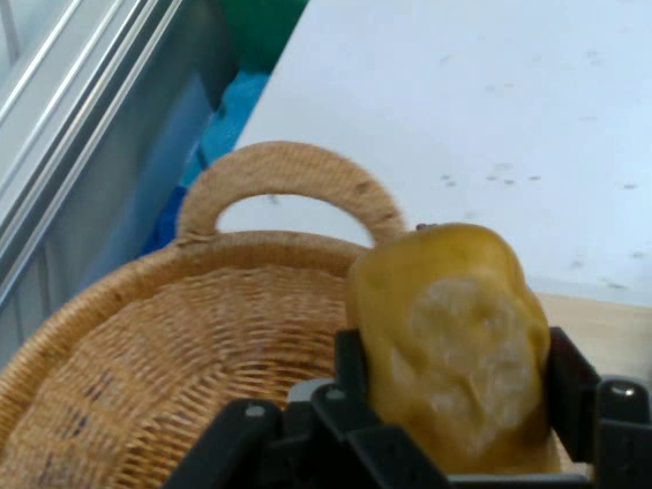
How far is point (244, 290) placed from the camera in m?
0.359

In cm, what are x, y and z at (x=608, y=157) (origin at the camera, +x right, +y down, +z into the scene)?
(17.6, -5.4, 44.0)

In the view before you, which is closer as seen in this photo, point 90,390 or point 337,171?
point 337,171

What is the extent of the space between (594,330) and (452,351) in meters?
0.262

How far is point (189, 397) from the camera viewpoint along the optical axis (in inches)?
14.76

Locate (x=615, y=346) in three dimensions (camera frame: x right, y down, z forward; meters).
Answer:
(0.158, 0.056, 0.384)

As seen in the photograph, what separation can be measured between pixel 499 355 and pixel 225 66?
0.644 metres

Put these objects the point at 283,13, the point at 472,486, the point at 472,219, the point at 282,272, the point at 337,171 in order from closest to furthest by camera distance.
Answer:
the point at 472,486 → the point at 337,171 → the point at 282,272 → the point at 472,219 → the point at 283,13

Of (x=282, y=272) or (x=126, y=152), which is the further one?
(x=126, y=152)

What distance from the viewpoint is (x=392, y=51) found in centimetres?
48.5

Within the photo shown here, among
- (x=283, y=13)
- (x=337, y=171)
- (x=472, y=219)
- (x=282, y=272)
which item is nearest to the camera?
(x=337, y=171)

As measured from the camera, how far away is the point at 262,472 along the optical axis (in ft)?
0.416

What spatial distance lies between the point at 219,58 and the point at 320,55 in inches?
10.68

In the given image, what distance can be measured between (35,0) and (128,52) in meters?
0.074

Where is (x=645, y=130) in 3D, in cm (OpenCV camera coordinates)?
(20.1, -7.2, 44.5)

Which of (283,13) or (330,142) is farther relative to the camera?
(283,13)

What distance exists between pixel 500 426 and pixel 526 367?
0.049ft

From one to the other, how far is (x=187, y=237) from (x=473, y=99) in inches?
9.21

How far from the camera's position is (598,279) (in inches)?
16.21

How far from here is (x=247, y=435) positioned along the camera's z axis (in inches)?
4.82

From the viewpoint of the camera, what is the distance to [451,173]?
44.5 cm

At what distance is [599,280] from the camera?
411 millimetres

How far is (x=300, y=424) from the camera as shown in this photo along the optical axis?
5.45 inches
